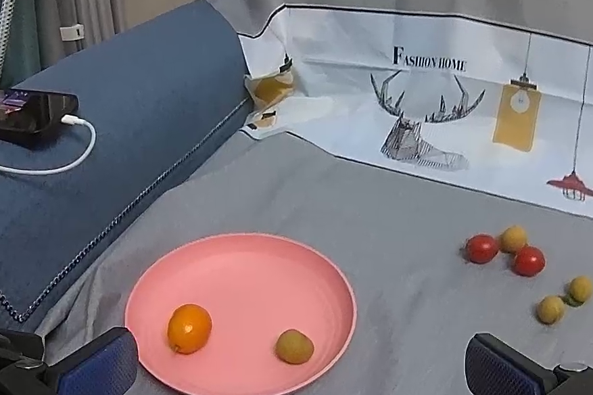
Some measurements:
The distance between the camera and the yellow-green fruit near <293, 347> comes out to 395 mm.
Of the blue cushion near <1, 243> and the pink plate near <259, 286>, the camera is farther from the pink plate.
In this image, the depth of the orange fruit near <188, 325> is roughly 400 mm.
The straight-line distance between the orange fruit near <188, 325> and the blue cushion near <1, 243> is 172 mm.
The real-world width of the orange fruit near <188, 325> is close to 35 mm.
